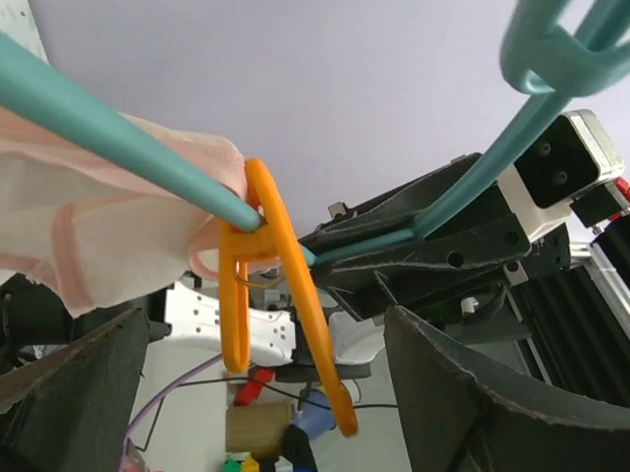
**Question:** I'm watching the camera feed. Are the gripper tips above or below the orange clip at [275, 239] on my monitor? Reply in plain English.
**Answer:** The gripper tips appear below the orange clip at [275, 239] in the photo.

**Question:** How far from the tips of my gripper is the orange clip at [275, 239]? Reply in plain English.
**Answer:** The gap between the jaw tips and the orange clip at [275, 239] is about 37 millimeters.

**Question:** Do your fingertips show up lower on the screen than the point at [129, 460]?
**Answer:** No.

